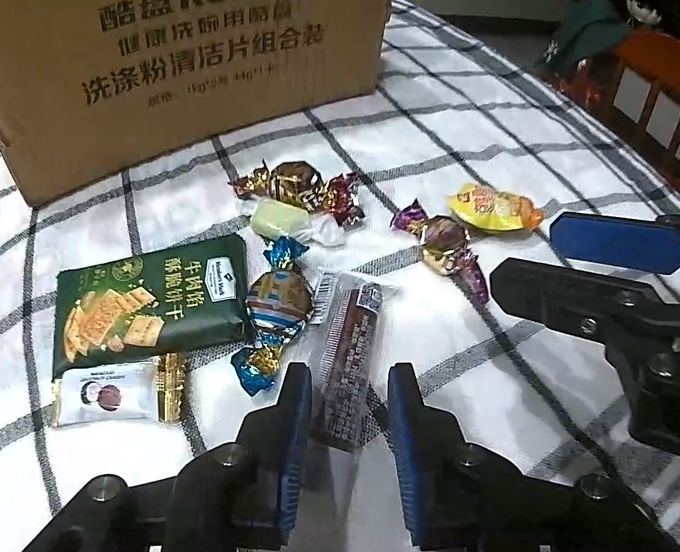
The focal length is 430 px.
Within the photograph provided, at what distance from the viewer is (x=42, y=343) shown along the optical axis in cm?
14.6

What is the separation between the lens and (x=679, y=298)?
0.184 m

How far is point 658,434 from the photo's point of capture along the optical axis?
0.060m

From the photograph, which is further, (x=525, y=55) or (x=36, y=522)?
(x=525, y=55)

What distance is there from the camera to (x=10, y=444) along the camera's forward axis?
118 millimetres

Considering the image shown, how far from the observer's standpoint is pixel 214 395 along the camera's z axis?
0.467 ft

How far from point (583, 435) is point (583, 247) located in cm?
7.4

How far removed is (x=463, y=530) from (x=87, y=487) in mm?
72

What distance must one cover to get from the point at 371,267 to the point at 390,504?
0.098m

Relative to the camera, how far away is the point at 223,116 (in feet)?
0.729

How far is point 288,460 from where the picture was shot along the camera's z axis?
0.081 m

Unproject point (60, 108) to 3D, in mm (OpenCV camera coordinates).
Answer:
(-135, -79, 160)

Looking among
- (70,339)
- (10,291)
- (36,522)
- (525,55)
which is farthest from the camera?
(525,55)

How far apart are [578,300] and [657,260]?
5.3cm

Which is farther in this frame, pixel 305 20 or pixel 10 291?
pixel 305 20

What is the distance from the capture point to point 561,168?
24.2 cm

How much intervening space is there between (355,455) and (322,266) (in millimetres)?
81

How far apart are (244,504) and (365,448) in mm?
71

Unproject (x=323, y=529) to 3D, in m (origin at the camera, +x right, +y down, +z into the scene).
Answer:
(-0.006, 0.080, 0.117)

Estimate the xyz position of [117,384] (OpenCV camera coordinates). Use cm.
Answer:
(-7.8, 3.8, 13.1)

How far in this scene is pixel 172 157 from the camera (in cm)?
22.0

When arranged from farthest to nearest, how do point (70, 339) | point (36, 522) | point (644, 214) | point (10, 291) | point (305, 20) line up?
point (644, 214) → point (305, 20) → point (10, 291) → point (70, 339) → point (36, 522)

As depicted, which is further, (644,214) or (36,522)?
(644,214)
